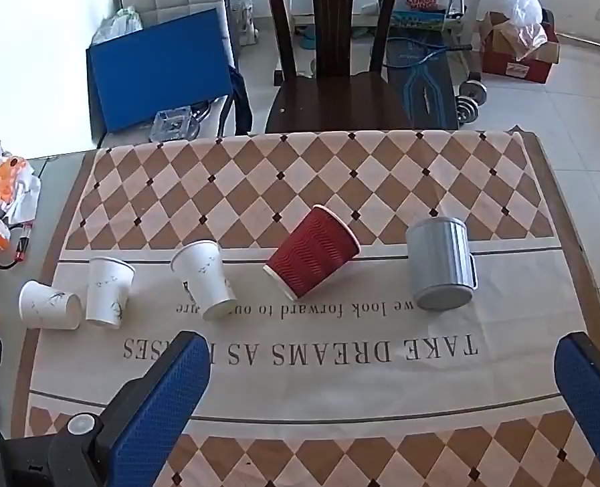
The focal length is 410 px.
> I need to know if point 196,297 is closer than 30 centimeters to the camera.
nope
> Need depth of point 331,127 from the camera. [centimeters] Roughly is fine.
Looks like 123 centimeters.
> For this image, is the white cups near 49,305 less than 70 centimeters away from the camera?
yep
> Please determine whether point 581,68 is closer to the camera than point 500,287.
nope
> From the camera, how far is the red cup near 312,261? [centimeters] Roughly is fine.
53 centimeters, roughly.
> how far between the grey mug near 441,273 and the white cups near 49,305
[centimeters] Roughly is fine.
~56 centimeters
